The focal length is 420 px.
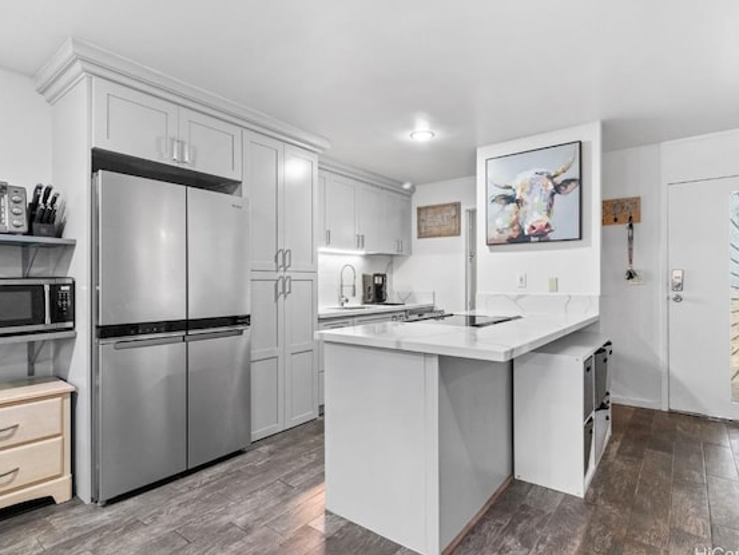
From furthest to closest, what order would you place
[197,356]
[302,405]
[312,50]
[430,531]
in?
[302,405], [197,356], [312,50], [430,531]

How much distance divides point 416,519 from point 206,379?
1538 mm

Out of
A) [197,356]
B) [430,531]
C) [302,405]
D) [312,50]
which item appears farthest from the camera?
[302,405]

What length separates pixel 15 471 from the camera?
2100 millimetres

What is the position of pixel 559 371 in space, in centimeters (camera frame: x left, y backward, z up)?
(-105, -232, -52)

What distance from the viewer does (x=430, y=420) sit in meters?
1.74

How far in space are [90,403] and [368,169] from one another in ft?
10.8

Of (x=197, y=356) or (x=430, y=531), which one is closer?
(x=430, y=531)

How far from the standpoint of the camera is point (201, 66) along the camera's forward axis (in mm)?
2351

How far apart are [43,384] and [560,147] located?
3757 millimetres

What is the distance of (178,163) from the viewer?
103 inches

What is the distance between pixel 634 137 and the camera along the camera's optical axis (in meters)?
3.48

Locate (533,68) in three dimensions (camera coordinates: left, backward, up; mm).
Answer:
(-933, -2375, 1182)

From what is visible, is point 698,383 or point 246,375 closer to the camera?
point 246,375

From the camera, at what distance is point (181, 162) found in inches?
103

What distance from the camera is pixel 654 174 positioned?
370 cm

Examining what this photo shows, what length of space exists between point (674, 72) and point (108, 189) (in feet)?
10.5

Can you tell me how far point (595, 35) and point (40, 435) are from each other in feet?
11.2

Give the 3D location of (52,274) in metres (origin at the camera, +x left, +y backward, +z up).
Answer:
(1.88, -2.54, 0.02)

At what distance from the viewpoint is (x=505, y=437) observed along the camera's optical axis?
239cm

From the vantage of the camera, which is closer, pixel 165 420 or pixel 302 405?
pixel 165 420

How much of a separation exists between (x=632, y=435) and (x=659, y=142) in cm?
247

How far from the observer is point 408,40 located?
6.88 ft
